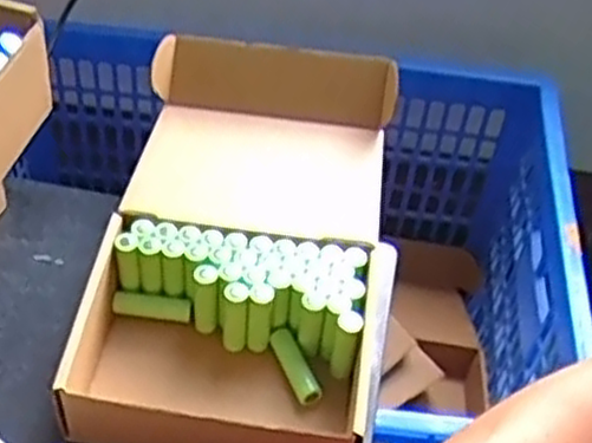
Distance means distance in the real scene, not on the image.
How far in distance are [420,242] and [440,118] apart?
241 millimetres

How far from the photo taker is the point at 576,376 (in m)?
0.38

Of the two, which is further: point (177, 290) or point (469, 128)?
point (469, 128)

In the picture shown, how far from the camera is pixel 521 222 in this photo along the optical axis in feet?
4.53

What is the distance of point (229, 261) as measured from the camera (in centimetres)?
52.6

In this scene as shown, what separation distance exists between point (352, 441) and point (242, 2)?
1106 millimetres

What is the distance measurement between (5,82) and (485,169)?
117.3cm

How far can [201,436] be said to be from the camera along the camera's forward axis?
0.45 m

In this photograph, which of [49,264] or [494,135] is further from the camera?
[494,135]

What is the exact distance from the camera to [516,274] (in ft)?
4.43

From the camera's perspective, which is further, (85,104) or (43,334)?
(85,104)

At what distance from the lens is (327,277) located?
517 millimetres

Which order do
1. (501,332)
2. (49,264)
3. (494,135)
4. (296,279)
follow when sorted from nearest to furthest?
1. (296,279)
2. (49,264)
3. (501,332)
4. (494,135)

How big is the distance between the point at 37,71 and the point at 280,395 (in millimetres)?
251

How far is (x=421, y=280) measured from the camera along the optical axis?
1645mm

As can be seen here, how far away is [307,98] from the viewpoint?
702 millimetres

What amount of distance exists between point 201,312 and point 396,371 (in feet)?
2.88

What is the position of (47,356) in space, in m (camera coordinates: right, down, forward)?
(-0.150, 0.081, 0.519)

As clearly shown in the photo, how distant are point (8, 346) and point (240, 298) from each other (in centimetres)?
14.9

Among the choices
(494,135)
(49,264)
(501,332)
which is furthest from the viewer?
(494,135)

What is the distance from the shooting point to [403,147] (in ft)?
5.20

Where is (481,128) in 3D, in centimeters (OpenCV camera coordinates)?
(31.6, -15.9, 151.7)

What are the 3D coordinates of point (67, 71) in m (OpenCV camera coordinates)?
(-0.398, -0.262, 1.517)
